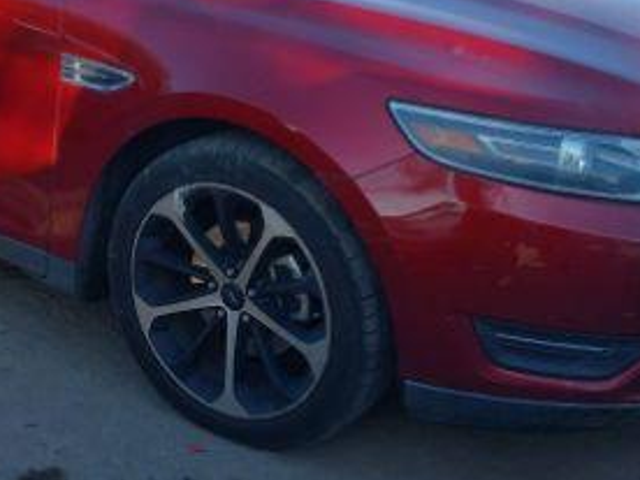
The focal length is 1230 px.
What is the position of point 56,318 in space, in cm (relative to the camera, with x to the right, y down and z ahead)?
(-84, 26, 392)

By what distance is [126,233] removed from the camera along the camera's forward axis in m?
3.28

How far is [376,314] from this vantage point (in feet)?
9.73

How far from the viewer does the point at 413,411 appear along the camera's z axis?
3.03 metres

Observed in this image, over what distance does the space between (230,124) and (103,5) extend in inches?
19.7

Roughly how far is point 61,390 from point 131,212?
1.98 ft

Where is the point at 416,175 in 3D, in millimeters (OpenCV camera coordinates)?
(214, -148, 2808)

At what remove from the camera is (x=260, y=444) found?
325 cm

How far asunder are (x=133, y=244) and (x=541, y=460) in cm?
121

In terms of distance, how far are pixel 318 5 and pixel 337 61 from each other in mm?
205

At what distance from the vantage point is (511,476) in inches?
130

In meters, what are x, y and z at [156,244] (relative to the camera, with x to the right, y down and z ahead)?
(-0.44, 0.01, 3.27)

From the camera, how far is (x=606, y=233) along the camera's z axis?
2758 mm

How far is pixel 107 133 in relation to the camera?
3.21 meters

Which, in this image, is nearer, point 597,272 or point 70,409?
point 597,272

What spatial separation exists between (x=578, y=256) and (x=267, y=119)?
2.53 ft

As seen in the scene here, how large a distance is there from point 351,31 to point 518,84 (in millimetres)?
417

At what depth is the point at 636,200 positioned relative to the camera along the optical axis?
279cm

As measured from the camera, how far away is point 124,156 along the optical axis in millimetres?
3294

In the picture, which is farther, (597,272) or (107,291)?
(107,291)

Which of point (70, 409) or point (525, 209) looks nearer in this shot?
point (525, 209)
